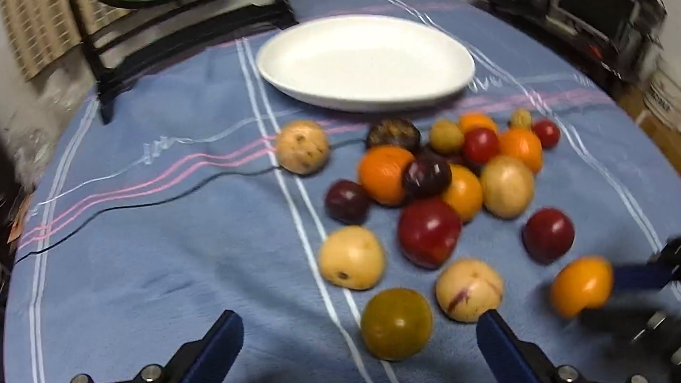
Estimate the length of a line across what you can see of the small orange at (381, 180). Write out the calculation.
True span ~ 4.2 cm
Endpoints: (376, 201), (390, 145)
Span in pixels = sqrt((390 - 376)**2 + (201 - 145)**2) = 58 px
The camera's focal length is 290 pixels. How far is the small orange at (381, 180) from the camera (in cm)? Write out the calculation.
Distance from the camera = focal length * true span / span in pixels = 290 * 4.2 / 58 = 21.0 cm
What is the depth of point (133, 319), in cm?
15.9
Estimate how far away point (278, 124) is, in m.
0.263
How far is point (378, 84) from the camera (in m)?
0.296
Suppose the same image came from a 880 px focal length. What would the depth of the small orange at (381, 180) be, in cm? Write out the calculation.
Distance from the camera = focal length * true span / span in pixels = 880 * 4.2 / 58 = 63.7 cm
